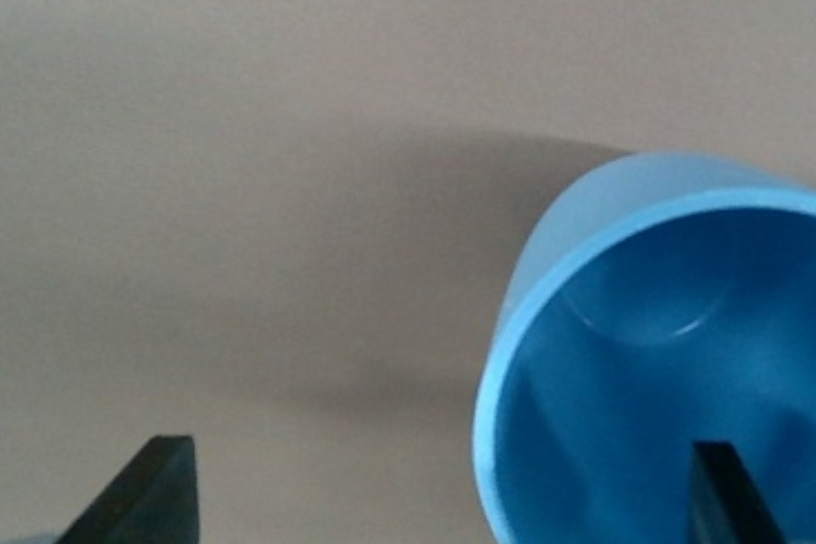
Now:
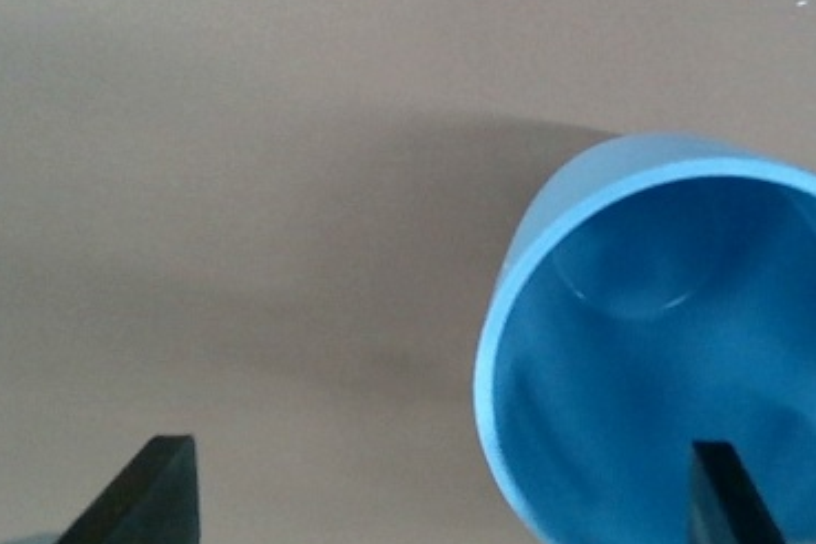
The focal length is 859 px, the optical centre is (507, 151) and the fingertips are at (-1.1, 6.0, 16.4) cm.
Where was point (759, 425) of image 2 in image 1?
[785, 459]
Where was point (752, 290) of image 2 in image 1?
[774, 316]
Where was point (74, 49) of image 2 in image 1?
[52, 60]
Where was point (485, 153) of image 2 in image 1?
[486, 168]
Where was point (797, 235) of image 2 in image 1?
out of view
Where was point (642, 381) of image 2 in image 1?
[655, 413]
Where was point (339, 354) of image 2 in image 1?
[334, 374]
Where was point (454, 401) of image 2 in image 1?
[454, 426]
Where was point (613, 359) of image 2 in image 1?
[623, 388]
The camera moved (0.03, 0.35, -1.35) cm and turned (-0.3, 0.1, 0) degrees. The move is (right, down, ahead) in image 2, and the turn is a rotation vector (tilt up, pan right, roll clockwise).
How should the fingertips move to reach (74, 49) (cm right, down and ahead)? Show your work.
Same point in image 1: (52, 60)
Lens distortion: small
Corrected for the turn = (52, 60) rotated by (0.3, -0.1, 0) degrees = (50, 55)
Shift in x = 50 - 74 = -24 px
Pixels from centre = 50 - 507 = -457 px
Depth = (focal length * move right - pixels from centre * move ahead) / shift = (859 * 0.03 - (-457) * (-1.35)) / (-24) = (25.77 - 616.95) / (-24) = -591.18 / (-24) = 24.6 cm
Right of the camera = (x - centre x) * depth / focal length = (74 - 507) * 24.6 / 859 = -12.4 cm
Down from the camera = (y - centre y) * depth / focal length = (49 - 151) * 24.6 / 859 = -2.9 cm
Offset = (right, down, depth) - fingertips = (-12.4, -2.9, 24.6) - (-1.1, 6.0, 16.4) = (-11.3, -8.9, 8.2) cm
Would closing now pinch that exact spot? no
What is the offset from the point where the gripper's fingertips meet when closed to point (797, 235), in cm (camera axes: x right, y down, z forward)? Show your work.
Same point in image 1: out of view, so can't triangulate
Depth by eye ~ 20.8 cm
Right of the camera = (x - centre x) * depth / focal length = (797 - 507) * 20.8 / 859 = 7.0 cm
Down from the camera = (y - centre y) * depth / focal length = (235 - 151) * 20.8 / 859 = 2.0 cm
Offset = (right, down, depth) - fingertips = (7.0, 2.0, 20.8) - (-1.1, 6.0, 16.4) = (8.1, -4.0, 4.4) cm
Would closing now pinch that exact spot? no
